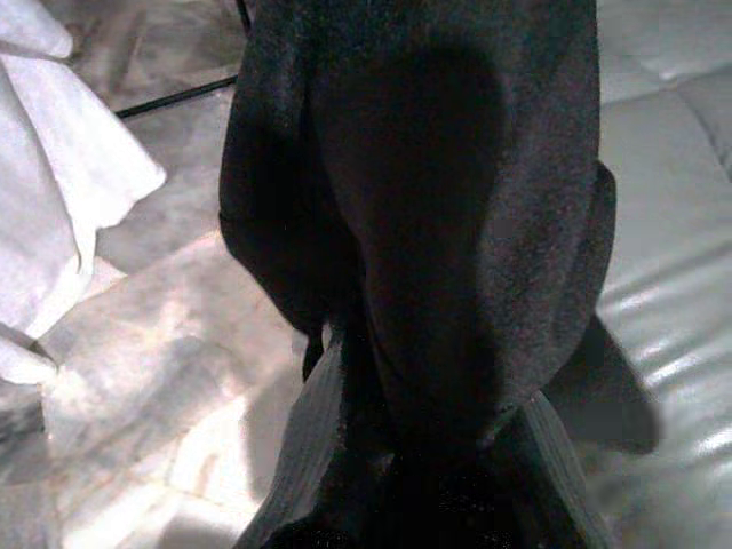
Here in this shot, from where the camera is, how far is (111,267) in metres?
0.85

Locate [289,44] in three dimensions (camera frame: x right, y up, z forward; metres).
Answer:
(-0.010, 0.031, 0.063)

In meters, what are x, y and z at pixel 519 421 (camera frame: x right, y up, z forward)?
(0.020, -0.020, 0.062)

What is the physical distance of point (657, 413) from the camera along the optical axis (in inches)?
12.06

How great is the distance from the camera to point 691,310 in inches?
12.52

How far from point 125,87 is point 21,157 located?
0.47 m

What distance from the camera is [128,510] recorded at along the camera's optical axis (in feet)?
2.16

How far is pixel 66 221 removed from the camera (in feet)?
2.58

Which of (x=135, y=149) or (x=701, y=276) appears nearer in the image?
(x=701, y=276)

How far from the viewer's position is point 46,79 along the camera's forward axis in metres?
0.66

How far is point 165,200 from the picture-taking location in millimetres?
913

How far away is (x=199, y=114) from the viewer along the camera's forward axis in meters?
1.01

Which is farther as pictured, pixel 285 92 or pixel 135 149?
pixel 135 149

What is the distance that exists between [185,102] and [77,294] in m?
0.48

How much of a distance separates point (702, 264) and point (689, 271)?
0.01m

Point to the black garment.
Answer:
[435,206]

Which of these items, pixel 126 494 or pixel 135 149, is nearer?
pixel 126 494

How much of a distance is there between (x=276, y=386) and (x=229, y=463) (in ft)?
0.42
